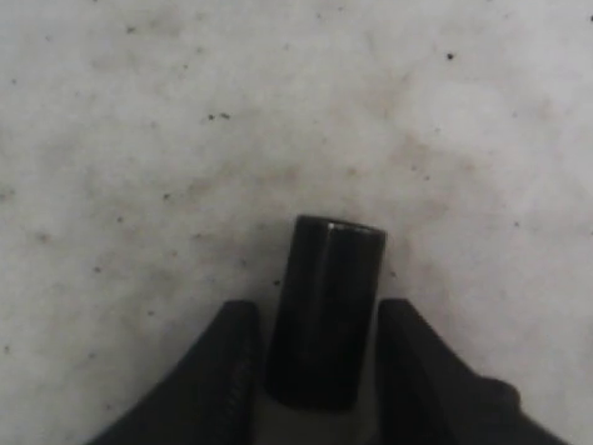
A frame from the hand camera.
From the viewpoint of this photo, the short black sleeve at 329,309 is 10.9cm away.
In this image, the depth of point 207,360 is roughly 9.3cm.
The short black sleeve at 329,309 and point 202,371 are 2.8cm apart.
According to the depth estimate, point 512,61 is 12.5cm from the camera.
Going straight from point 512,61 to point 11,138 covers 10.0cm.
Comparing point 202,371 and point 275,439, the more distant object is point 275,439.
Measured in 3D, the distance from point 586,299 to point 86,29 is 11.6cm.
